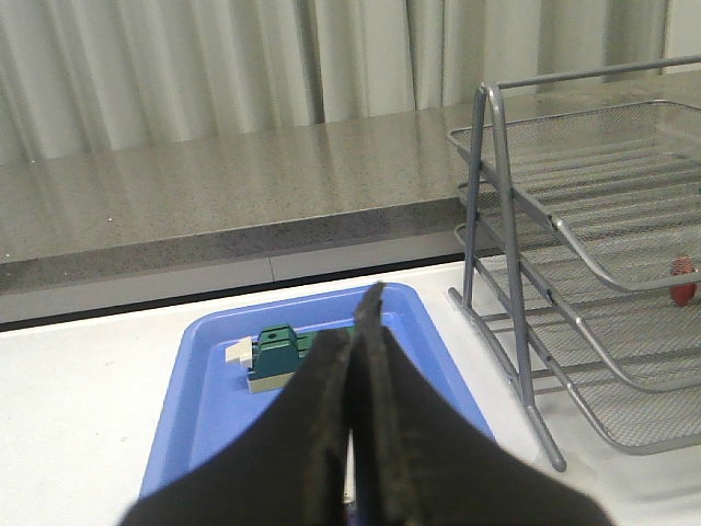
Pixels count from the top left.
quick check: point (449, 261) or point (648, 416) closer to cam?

Point (648, 416)

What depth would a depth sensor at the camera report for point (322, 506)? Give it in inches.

~2.6 inches

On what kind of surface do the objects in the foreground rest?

They rest on a plain white surface.

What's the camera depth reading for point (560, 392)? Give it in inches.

~18.9 inches

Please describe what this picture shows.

The picture shows a dark, blurred gripper in front of a blue tray holding green and pale objects on a white surface, with a tiered metal mesh rack to the right and a stone-like ledge and pale curtains behind.

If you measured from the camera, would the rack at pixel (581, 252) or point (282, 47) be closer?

The rack at pixel (581, 252)

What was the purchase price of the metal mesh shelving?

The photo cannot show its price.

